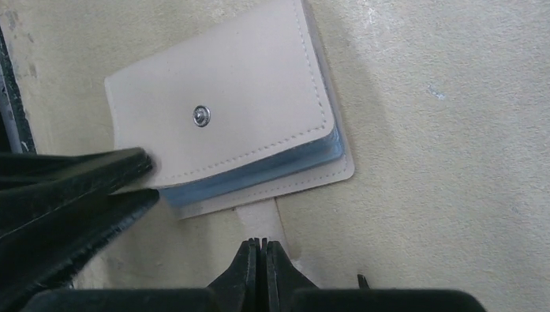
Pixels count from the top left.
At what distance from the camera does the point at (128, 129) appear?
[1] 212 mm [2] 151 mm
[2] 151 mm
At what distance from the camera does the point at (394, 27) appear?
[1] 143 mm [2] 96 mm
[1] 143 mm
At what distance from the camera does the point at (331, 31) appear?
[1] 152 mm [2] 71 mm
[1] 152 mm
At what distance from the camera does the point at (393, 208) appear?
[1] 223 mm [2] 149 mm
[2] 149 mm
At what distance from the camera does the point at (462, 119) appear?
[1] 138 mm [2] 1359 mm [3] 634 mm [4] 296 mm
[1] 138 mm
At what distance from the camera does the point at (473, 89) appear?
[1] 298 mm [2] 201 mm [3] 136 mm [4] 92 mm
[3] 136 mm
